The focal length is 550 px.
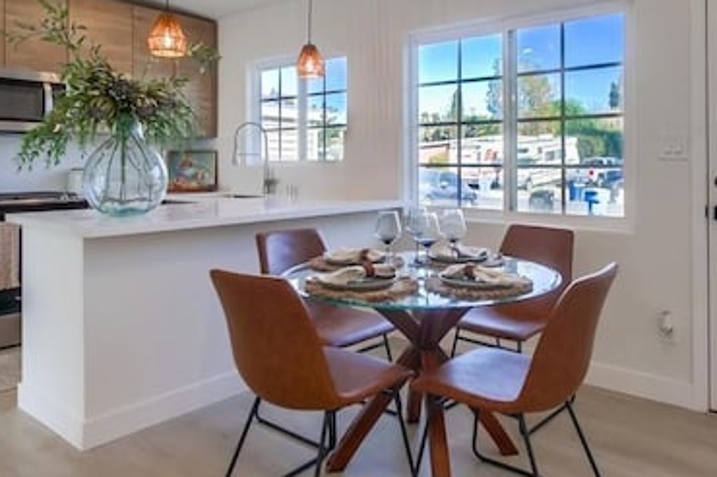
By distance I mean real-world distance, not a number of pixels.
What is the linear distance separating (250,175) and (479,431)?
3250 millimetres

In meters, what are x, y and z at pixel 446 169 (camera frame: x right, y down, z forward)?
(0.61, -0.47, 3.66)

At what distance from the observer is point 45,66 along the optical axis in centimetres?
435

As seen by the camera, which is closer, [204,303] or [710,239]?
[710,239]

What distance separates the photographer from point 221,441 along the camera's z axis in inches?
103

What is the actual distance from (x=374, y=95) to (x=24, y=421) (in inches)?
106

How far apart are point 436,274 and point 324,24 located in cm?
281

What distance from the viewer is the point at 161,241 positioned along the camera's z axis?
2780 millimetres

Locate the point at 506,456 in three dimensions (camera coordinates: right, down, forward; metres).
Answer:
(0.62, 0.88, 2.29)

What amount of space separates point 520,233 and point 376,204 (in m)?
1.05

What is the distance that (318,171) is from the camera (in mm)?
4480

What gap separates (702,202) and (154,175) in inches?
105

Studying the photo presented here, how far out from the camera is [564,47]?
9.74ft

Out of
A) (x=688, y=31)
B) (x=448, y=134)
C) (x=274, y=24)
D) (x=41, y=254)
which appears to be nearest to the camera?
(x=688, y=31)

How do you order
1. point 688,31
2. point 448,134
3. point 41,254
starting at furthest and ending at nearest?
point 448,134
point 41,254
point 688,31

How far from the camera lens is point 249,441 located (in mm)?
2591

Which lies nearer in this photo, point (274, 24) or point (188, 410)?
point (188, 410)

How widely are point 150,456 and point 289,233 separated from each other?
1095 mm

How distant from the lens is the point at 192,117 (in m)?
2.96

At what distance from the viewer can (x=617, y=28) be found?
2.74 metres

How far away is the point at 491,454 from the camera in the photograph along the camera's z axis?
2.32m

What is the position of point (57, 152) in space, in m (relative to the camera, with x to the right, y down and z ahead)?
(-1.35, -0.41, 2.72)

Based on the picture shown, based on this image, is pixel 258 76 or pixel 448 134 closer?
pixel 448 134
